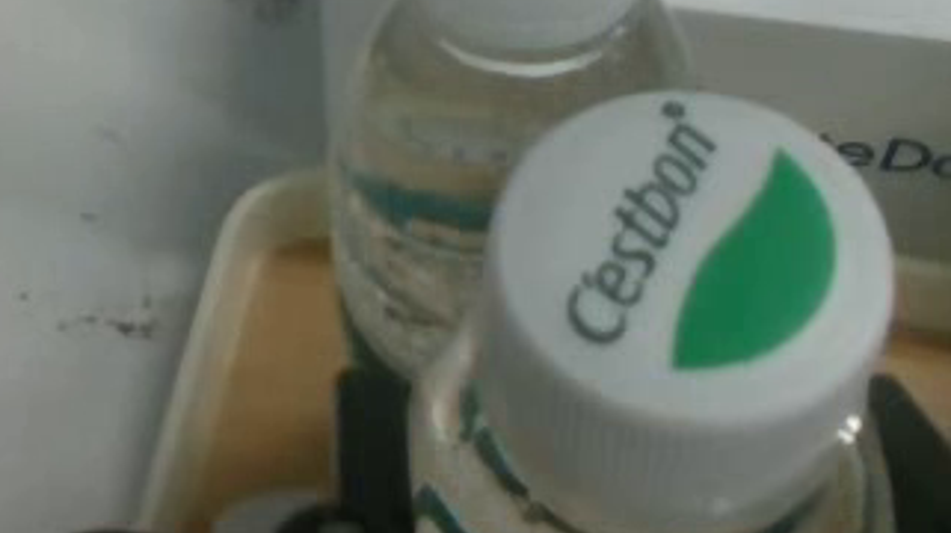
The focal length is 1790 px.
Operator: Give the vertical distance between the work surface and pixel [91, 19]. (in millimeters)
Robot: 0 millimetres.
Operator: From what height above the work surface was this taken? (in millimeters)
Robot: 358 millimetres.
